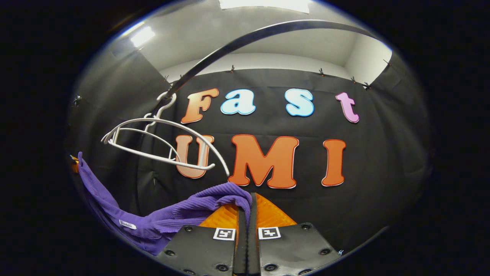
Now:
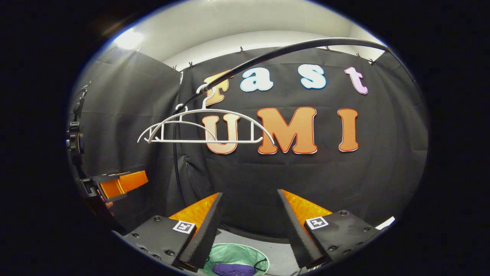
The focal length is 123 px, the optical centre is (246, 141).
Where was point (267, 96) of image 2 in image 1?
[246, 122]
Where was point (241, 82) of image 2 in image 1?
[223, 104]
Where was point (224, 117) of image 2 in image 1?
[197, 139]
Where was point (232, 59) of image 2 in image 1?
[221, 77]
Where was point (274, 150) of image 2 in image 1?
[246, 182]
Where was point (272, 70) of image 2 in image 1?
[257, 93]
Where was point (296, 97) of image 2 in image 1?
[278, 125]
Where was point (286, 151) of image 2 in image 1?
[260, 184]
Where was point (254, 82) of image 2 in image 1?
[236, 104]
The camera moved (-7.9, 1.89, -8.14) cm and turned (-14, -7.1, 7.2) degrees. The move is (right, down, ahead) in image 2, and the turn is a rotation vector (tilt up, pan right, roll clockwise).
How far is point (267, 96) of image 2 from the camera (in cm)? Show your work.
Same point in image 1: (246, 122)
Lens distortion: too large to triangulate
Estimated depth ≈ 77.2 cm
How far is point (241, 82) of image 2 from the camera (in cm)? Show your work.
Same point in image 1: (223, 104)
Lens distortion: too large to triangulate
Estimated depth ≈ 84.0 cm
